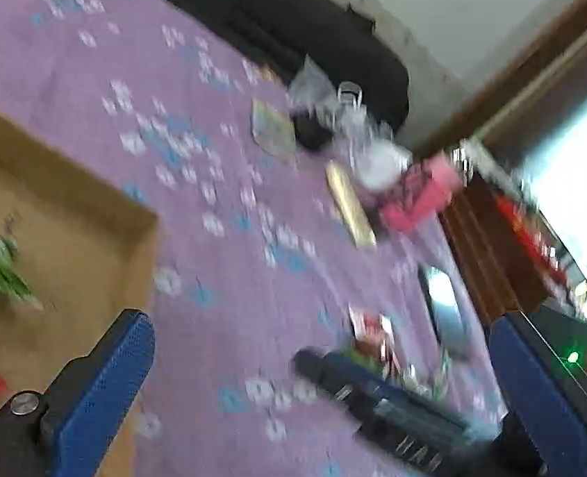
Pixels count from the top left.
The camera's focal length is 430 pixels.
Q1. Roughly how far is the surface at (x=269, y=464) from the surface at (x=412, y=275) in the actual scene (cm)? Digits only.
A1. 43

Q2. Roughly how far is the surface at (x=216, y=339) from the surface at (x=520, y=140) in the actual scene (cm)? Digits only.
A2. 163

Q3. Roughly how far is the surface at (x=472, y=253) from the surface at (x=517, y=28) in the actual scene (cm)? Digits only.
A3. 122

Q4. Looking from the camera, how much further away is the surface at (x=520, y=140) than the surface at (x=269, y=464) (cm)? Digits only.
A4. 125

